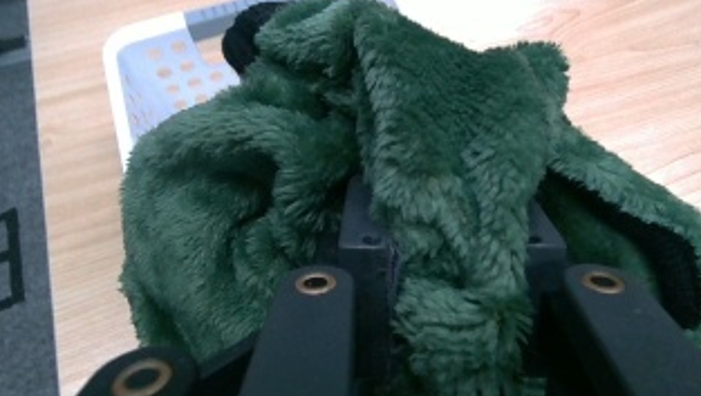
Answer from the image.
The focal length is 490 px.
I want to know how far the spot at x=567, y=365 is from the spot at x=442, y=159. I need it in centimetres.
Answer: 3.8
I want to know how far the spot at x=305, y=211 is from the spot at x=301, y=233. I need it in centimetres.
Answer: 0.5
I want to know how far the spot at x=202, y=392 is from the spot at x=397, y=81. I need it in centimetres.
Answer: 5.8
Which is more close to camera, the spot at x=202, y=392 or the spot at x=397, y=81?
Answer: spot at x=202, y=392
